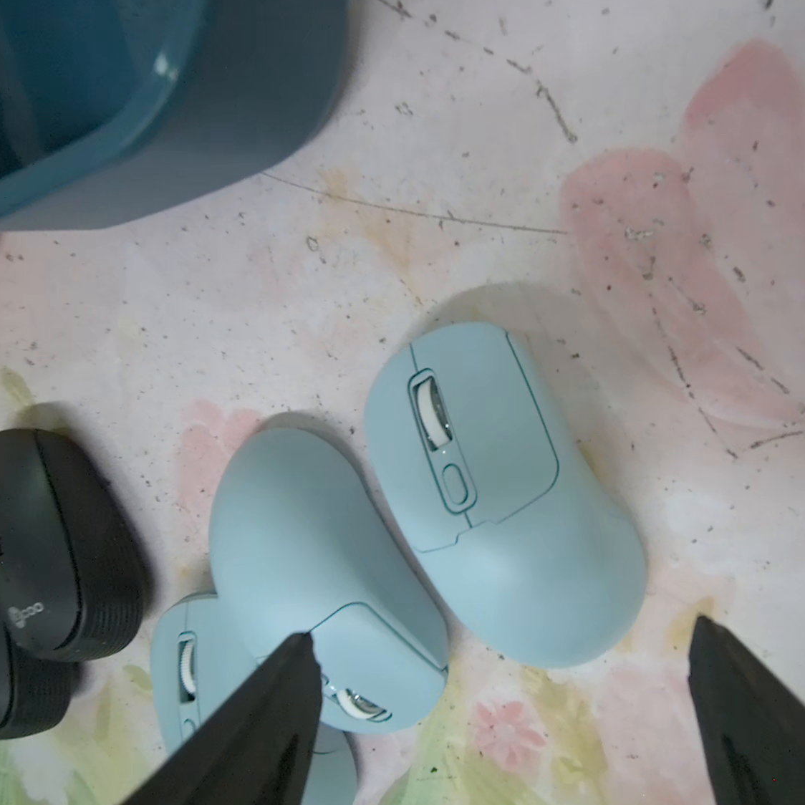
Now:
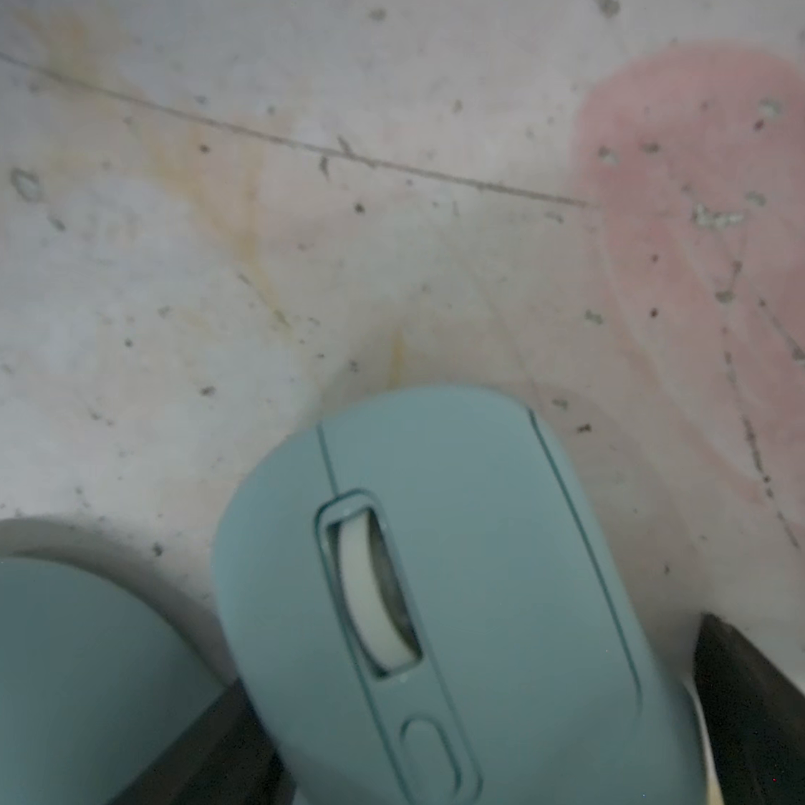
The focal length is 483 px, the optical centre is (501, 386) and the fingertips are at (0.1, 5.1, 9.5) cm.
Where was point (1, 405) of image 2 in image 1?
[288, 350]
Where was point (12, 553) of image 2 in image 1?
[283, 431]
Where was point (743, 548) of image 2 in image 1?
[679, 432]
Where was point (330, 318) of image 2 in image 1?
[442, 299]
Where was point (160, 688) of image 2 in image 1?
[350, 497]
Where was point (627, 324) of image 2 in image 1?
[595, 295]
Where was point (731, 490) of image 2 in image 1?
[667, 393]
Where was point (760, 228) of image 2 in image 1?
[663, 237]
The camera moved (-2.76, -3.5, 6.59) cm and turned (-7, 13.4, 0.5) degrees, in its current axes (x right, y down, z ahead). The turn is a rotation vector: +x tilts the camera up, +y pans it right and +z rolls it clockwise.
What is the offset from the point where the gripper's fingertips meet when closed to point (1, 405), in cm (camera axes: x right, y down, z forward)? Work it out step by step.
Match in image 1: (288, 350)
Lens distortion: small
With the camera's turn undone = (288, 350) rotated by (7, -13.4, -0.5) degrees = (128, 282)
Shift in x = 128 - 1 = 127 px
Pixels from centre = 128 - 501 = -373 px
Depth = (focal length * move right - pixels from centre * move ahead) / shift = (483 * (-2.76) - (-373) * 6.59) / 127 = (-1333.08 - (-2458.07)) / 127 = 1124.99 / 127 = 8.9 cm
Right of the camera = (x - centre x) * depth / focal length = (1 - 501) * 8.9 / 483 = -9.2 cm
Down from the camera = (y - centre y) * depth / focal length = (405 - 386) * 8.9 / 483 = 0.4 cm
From the fingertips = (right, down, depth) - fingertips = (-9.2, 0.4, 8.9) - (0.1, 5.1, 9.5) = (-9.3, -4.7, -0.6) cm
If I closed now, would that point be between the fingertips? no
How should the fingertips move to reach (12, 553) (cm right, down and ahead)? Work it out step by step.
Match in image 1: (283, 431)
Lens distortion: small
With the camera's turn undone = (283, 431) rotated by (7, -13.4, -0.5) degrees = (129, 377)
Shift in y = 377 - 553 = -176 px
Pixels from centre = 377 - 386 = -9 px
Depth = (focal length * move down - pixels from centre * move ahead) / shift = (483 * (-3.5) - (-9) * 6.59) / (-176) = (-1690.5 - (-59.31)) / (-176) = -1631.19 / (-176) = 9.3 cm
Right of the camera ~ -9.4 cm
Down from the camera ~ 3.0 cm
From the fingertips = (right, down, depth) - fingertips = (-9.4, 3.0, 9.3) - (0.1, 5.1, 9.5) = (-9.5, -2.1, -0.2) cm
If I closed now, would that point be between the fingertips? no
